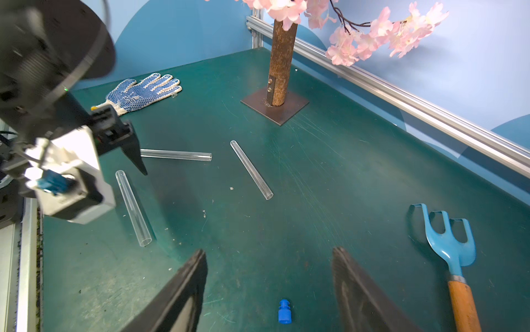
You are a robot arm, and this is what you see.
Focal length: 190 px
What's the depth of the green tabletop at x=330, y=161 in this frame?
41.2 centimeters
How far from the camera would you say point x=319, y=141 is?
45.3 centimeters
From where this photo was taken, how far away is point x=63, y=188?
15.5 centimeters
